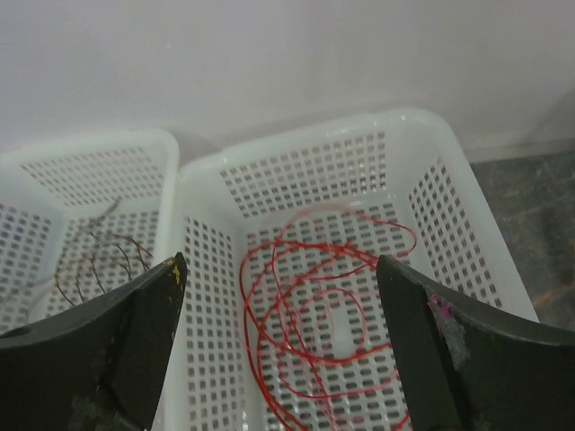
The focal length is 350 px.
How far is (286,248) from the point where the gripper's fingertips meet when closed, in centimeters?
24.2

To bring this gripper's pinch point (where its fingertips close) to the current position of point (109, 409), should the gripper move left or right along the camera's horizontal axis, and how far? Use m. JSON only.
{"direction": "left", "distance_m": 0.041}

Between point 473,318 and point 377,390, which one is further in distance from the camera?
point 377,390

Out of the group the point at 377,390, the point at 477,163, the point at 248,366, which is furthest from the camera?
the point at 477,163

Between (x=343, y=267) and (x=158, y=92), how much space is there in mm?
250

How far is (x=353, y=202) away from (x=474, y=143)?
0.510 ft

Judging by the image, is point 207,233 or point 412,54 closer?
point 412,54

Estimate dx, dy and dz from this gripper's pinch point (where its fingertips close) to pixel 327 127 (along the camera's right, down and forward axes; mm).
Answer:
(40, -102, 175)

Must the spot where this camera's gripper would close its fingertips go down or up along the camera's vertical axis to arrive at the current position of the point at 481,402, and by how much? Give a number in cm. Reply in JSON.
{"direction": "down", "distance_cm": 1.8}

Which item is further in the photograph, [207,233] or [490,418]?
[207,233]

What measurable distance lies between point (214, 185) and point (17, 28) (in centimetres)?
19.4

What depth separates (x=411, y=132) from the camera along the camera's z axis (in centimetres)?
31.9

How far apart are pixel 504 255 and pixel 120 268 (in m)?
0.40

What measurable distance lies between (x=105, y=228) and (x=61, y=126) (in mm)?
141

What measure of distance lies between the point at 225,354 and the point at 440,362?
0.27 meters

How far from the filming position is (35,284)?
1.415 ft

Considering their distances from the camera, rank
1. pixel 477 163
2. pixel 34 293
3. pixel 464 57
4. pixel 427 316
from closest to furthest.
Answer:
pixel 427 316 < pixel 464 57 < pixel 477 163 < pixel 34 293

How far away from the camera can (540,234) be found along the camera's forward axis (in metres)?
0.35

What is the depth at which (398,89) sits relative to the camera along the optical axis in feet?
1.06

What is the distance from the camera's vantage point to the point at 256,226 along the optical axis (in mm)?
407

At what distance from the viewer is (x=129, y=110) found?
0.34 metres

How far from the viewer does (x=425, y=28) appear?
264mm

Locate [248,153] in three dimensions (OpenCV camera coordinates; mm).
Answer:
(-35, -60, 333)

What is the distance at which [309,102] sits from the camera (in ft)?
1.11

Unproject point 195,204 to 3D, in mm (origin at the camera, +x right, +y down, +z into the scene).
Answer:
(-90, -12, 349)

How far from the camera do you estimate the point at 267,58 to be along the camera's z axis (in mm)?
290

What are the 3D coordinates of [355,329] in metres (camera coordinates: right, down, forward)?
(0.068, 0.111, 0.344)
